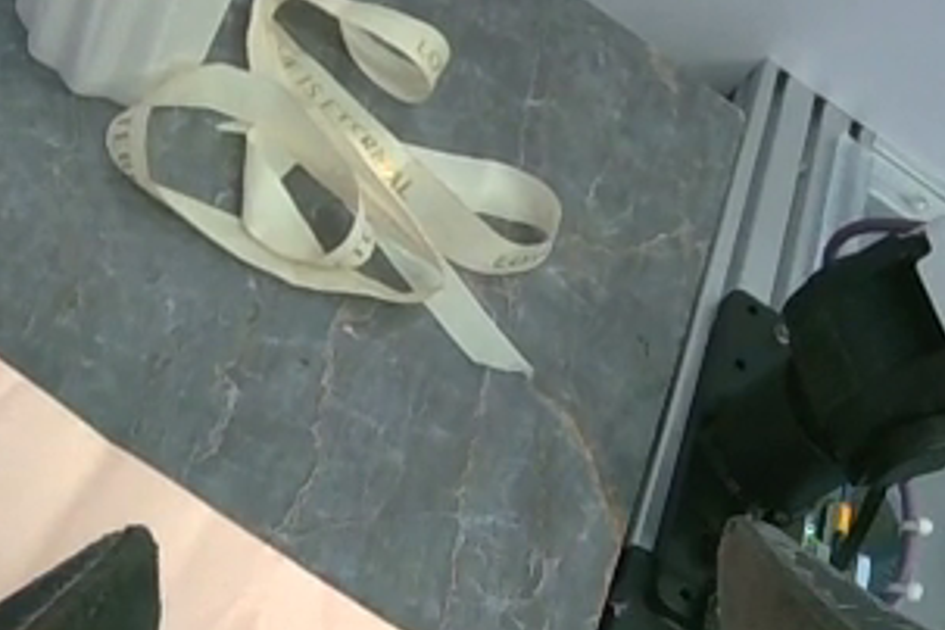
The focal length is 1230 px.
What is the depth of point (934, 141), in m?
0.795
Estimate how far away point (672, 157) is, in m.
0.687
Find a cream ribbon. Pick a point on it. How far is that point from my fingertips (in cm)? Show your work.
Where the fingertips would meet: pixel (437, 555), depth ≈ 14.9 cm
Cream ribbon: pixel (416, 201), depth ≈ 57.1 cm
Ahead = object depth − fingertip depth = 57.1 − 14.9 = 42.2 cm
Right of the fingertips ≈ -1.5 cm
Down from the fingertips ≈ -11.2 cm
Straight-line distance = √(ahead² + right² + down²) = √(42.2² + (-1.5)² + (-11.2)²) = 43.7 cm
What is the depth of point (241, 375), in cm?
49.0
